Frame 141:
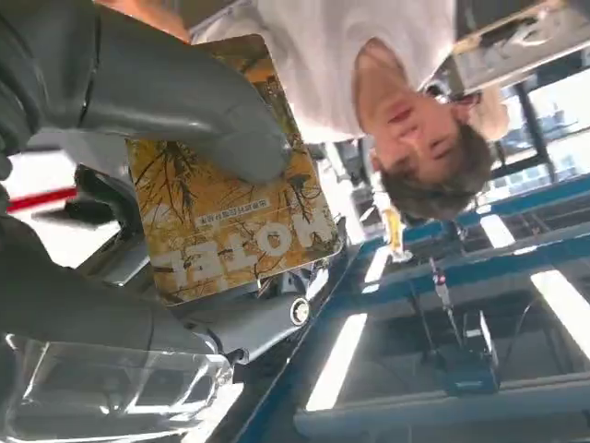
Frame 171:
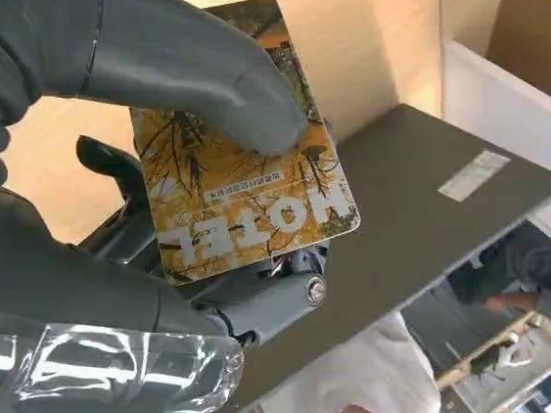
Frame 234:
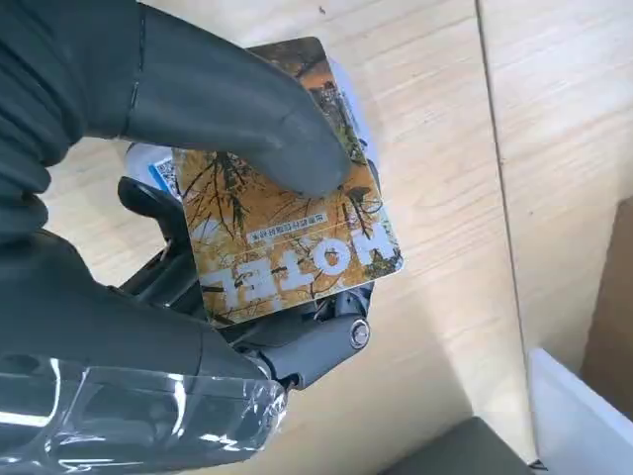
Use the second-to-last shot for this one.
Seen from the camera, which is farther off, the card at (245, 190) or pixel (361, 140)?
pixel (361, 140)
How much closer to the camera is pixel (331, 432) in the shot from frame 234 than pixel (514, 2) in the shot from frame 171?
0.09 m
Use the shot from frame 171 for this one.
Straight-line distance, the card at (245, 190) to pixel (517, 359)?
approx. 2.69 m
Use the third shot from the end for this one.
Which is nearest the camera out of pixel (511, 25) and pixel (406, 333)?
pixel (511, 25)
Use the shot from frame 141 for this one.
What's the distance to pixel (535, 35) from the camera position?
approx. 2.23 m
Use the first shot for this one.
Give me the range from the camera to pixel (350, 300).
approx. 3.82 m
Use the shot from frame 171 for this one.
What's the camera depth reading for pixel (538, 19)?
approx. 0.45 m
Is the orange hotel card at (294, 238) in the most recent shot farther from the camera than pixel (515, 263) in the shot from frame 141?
nope
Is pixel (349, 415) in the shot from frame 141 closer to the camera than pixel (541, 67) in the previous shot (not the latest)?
nope
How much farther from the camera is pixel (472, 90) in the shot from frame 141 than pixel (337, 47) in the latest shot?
2.24 m
